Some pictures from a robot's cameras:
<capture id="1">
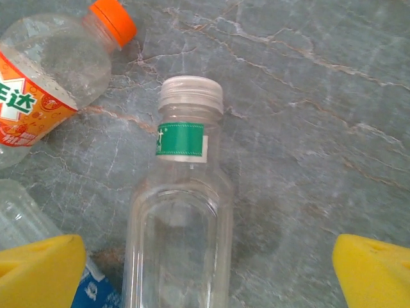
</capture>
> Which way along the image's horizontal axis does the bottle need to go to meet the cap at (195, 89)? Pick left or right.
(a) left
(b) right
(b) right
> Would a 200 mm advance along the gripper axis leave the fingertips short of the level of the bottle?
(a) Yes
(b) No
(b) No
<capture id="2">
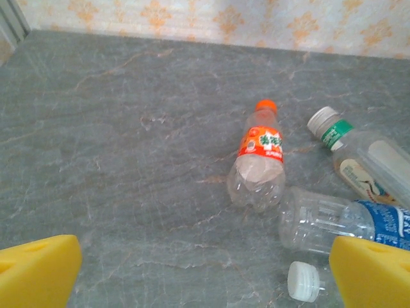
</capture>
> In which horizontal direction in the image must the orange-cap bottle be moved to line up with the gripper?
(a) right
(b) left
(b) left
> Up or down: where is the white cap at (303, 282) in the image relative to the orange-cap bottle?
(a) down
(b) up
(a) down
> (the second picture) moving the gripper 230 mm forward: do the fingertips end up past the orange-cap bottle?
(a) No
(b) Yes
(b) Yes
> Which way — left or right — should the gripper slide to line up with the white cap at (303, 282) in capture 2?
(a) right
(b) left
(a) right
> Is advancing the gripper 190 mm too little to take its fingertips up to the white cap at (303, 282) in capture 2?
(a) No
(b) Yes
(a) No
